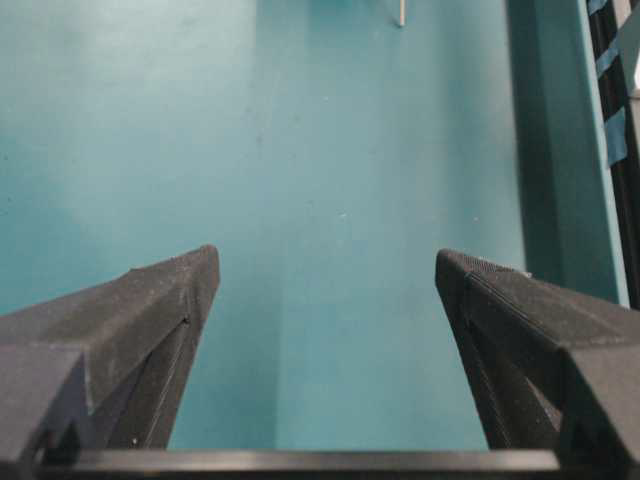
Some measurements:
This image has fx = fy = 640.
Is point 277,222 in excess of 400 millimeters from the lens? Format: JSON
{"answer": false}
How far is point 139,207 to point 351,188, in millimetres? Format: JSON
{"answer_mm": 79}
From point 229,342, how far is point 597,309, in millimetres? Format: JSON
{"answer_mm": 136}
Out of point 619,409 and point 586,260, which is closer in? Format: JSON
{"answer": "point 619,409"}
